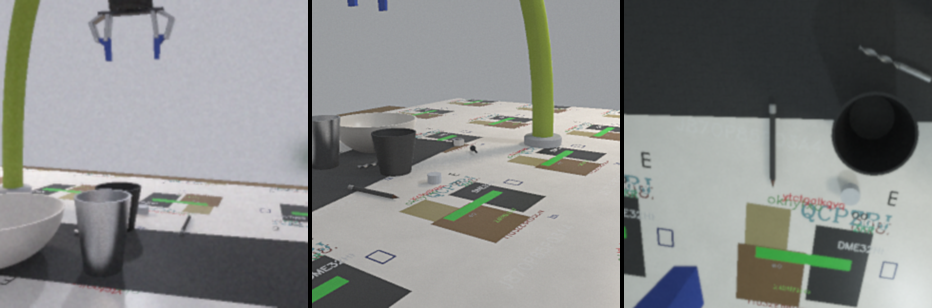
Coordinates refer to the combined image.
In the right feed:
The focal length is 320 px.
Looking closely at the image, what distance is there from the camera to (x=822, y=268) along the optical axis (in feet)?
1.504

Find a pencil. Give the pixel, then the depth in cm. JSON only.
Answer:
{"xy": [772, 144], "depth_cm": 40.1}

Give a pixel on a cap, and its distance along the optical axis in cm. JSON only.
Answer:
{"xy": [850, 194], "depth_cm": 39.1}

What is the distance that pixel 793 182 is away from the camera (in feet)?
1.381

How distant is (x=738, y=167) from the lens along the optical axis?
1.415ft

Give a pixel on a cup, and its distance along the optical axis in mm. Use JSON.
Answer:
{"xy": [874, 133], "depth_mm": 369}

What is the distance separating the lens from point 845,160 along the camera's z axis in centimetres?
31.4

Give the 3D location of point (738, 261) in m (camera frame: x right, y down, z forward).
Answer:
(-0.054, 0.156, 0.485)

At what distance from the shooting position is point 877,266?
0.437 m

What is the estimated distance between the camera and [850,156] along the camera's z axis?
1.071 ft

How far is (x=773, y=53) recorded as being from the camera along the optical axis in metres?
0.371

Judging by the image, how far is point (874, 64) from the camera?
1.140ft
